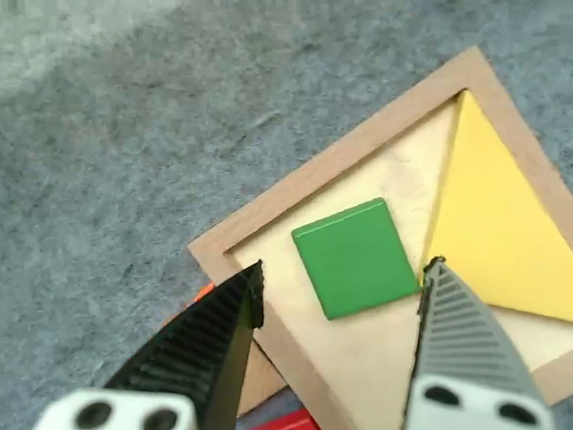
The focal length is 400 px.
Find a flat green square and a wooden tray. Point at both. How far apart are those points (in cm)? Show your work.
Flat green square: pixel (355, 258), depth ≈ 14.2 cm
Wooden tray: pixel (358, 144), depth ≈ 13.5 cm
Gap across the image ≈ 3.9 cm
Depth gap = 14.2 − 13.5 = 0.7 cm
Distance = √(gap across the image² + depth gap²) = √(3.9² + 0.7²) = 4.0 cm
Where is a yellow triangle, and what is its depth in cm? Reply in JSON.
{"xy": [497, 233], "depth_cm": 13.6}
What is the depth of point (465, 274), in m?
0.140
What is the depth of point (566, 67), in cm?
13.3
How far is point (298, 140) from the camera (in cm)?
14.7
